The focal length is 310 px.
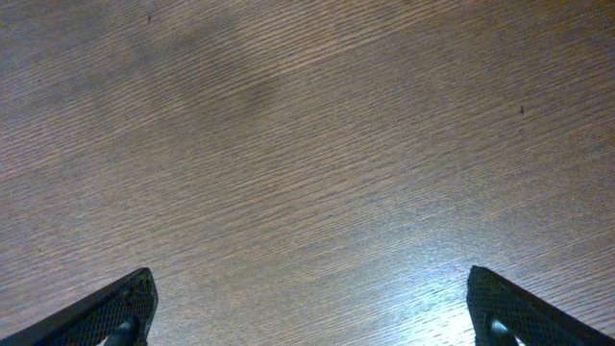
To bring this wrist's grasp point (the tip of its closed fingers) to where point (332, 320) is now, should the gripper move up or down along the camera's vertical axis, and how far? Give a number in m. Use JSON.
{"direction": "down", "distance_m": 0.068}

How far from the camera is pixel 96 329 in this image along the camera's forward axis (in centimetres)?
7.3

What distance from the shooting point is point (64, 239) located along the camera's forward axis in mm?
215

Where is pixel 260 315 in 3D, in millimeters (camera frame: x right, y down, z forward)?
(-30, 99, 215)

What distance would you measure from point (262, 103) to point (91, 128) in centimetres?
12.0

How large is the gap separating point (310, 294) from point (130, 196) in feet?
0.47

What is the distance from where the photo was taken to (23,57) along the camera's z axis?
21.4 centimetres

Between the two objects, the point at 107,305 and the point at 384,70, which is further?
the point at 384,70

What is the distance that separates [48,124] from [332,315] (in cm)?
23.7

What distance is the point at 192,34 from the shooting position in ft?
0.69

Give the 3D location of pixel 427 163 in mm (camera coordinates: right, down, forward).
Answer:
(83, -5, 211)

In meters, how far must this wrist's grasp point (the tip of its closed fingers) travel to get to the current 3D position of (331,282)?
0.13

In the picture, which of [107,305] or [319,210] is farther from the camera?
[319,210]

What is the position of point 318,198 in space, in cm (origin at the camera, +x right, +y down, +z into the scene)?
(0.9, 1.8, 21.3)

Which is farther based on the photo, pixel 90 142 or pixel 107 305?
pixel 90 142

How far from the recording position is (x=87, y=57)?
213 millimetres

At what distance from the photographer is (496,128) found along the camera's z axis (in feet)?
0.69

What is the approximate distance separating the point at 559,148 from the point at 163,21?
0.932 ft

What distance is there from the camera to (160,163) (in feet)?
0.70

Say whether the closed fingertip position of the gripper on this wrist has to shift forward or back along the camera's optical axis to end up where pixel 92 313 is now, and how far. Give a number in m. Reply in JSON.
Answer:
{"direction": "back", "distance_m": 0.024}

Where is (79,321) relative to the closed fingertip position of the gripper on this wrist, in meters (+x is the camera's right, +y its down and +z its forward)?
(-0.049, -0.002, -0.027)

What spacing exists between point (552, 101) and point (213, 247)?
0.25 meters

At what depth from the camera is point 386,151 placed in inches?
8.33

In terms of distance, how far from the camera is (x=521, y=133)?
210 millimetres

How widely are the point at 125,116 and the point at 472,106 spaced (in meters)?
0.24
